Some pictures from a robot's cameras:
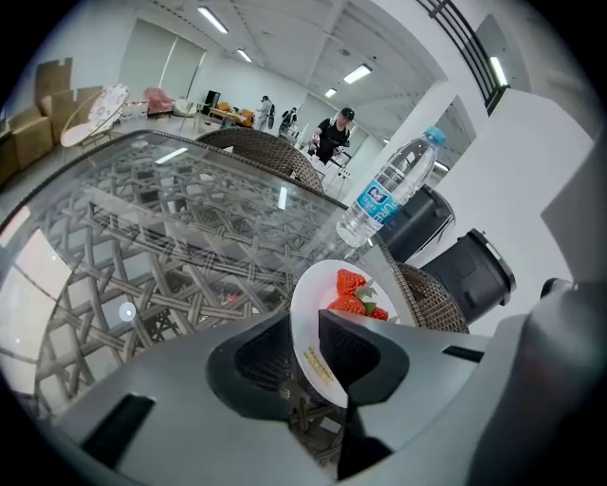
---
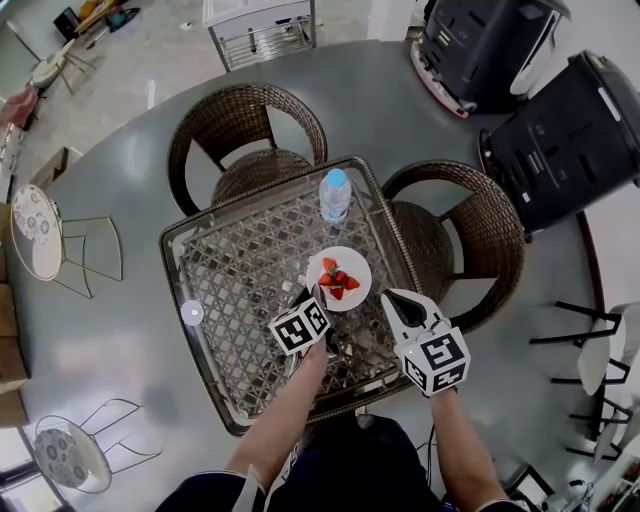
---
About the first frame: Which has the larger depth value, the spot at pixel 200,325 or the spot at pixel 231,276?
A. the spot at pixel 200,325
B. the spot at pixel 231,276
B

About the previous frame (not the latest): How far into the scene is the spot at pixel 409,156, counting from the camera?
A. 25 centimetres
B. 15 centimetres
B

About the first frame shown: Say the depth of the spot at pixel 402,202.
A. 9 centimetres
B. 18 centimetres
B

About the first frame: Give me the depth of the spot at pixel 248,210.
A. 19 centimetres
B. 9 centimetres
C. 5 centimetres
A

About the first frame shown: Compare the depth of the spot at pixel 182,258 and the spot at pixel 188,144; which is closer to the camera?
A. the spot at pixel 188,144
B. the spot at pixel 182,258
B

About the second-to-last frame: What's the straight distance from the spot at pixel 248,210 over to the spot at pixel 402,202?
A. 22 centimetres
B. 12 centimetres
A

